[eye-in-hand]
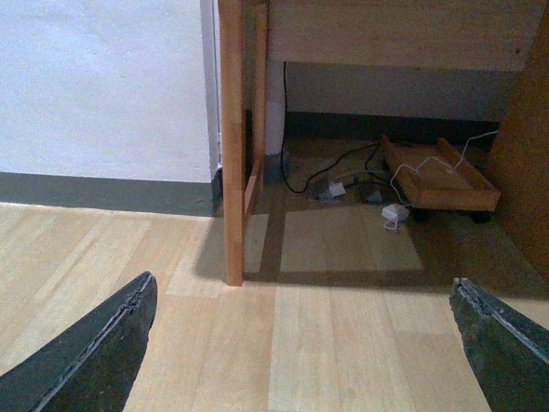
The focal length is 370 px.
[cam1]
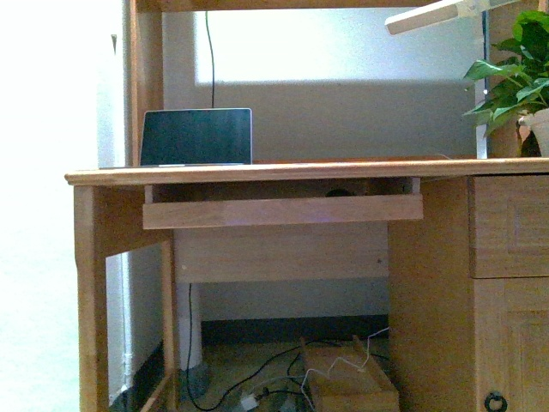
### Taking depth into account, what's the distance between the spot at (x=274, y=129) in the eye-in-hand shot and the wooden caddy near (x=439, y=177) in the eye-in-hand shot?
roughly 560 mm

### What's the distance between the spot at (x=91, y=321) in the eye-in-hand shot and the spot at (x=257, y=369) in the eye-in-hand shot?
roughly 631 mm

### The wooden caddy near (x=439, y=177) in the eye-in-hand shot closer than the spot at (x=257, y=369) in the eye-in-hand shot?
no

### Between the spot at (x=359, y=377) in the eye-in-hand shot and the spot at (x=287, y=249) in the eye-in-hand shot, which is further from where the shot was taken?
the spot at (x=287, y=249) in the eye-in-hand shot

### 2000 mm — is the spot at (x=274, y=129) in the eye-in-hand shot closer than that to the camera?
yes

